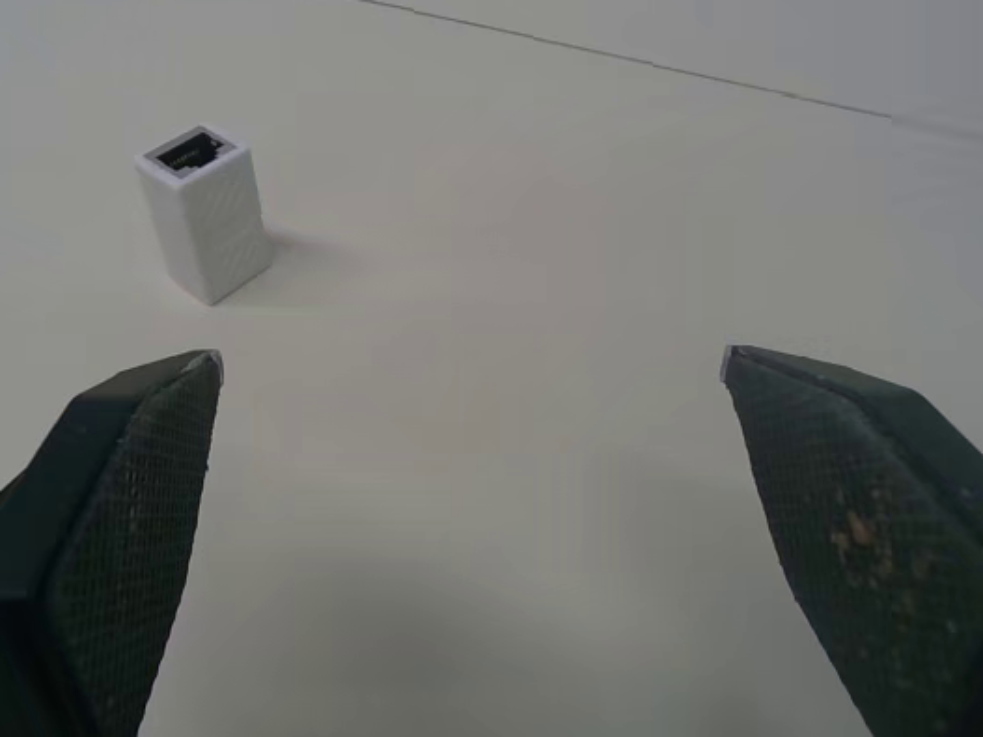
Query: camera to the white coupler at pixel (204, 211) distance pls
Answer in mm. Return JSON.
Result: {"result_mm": 172}
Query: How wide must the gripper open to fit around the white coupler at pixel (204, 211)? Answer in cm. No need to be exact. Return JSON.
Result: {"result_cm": 3}
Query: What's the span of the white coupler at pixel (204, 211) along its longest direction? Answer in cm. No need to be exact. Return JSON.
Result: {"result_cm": 4}
